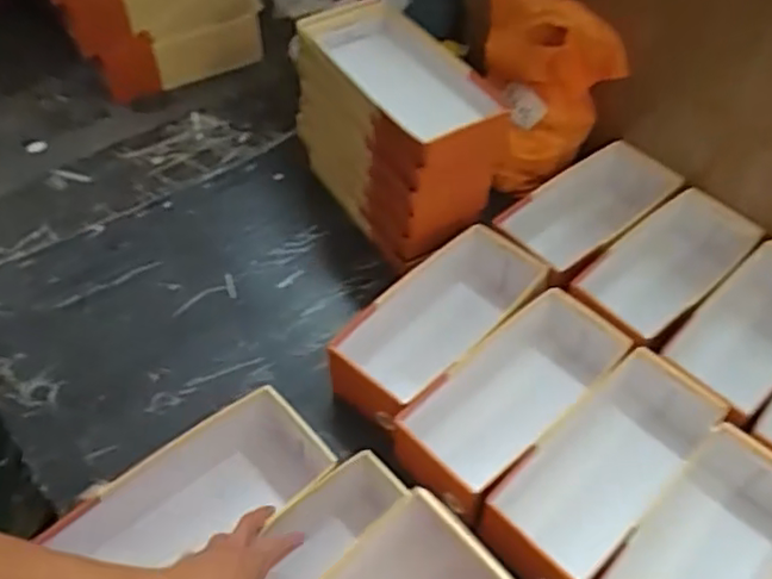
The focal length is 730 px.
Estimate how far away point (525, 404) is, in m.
0.83
